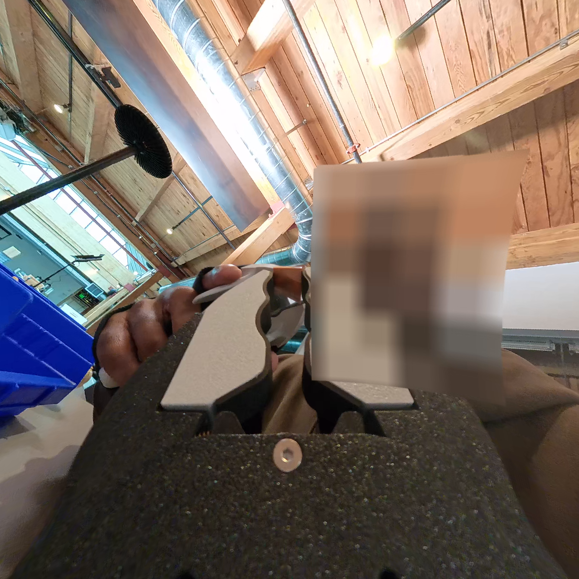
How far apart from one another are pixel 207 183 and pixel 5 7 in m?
3.88

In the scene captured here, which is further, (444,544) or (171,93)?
(171,93)

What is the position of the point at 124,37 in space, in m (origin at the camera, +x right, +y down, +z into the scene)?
(-1.269, -1.936, 1.864)

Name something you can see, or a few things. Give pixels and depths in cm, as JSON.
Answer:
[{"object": "wood-plank ceiling", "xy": [438, 94], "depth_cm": 182.7}]

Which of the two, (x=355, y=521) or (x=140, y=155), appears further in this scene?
(x=140, y=155)

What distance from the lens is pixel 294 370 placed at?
378mm

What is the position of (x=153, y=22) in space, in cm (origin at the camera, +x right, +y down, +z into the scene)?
(-108.6, -213.3, 194.2)

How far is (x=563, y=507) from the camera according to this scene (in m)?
0.17

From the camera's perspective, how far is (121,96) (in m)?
3.26

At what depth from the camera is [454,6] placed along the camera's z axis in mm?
1512

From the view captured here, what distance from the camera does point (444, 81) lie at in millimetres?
1761

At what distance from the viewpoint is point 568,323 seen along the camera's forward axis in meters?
1.55

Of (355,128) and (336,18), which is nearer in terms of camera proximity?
(336,18)

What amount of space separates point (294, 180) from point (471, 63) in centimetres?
139.8

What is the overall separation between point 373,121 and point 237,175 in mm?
1349

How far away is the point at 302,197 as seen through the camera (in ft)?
7.02

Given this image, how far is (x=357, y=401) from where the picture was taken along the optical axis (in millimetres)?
64

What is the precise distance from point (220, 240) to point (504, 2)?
12.654ft
